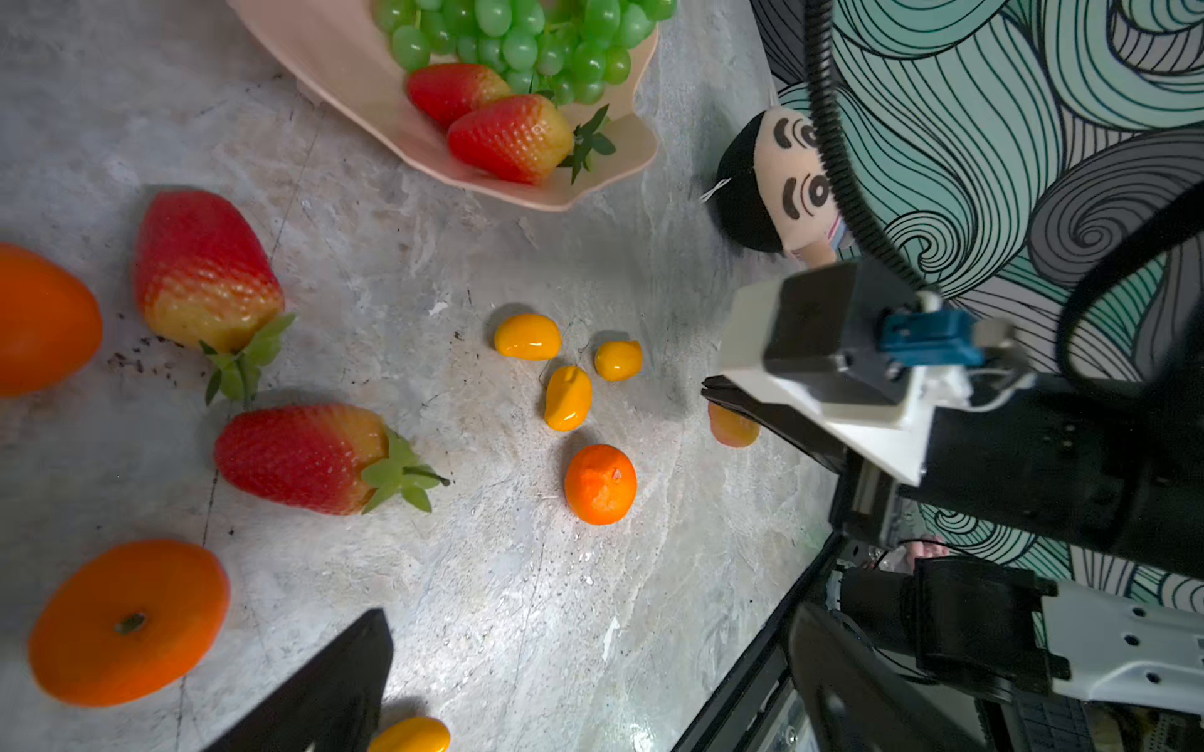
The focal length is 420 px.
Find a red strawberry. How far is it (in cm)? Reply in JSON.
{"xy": [449, 89], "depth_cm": 21.4}
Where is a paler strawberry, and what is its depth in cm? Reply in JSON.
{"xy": [207, 288], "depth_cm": 14.2}
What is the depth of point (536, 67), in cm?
23.3
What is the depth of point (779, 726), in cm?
32.3
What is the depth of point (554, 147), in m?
0.206
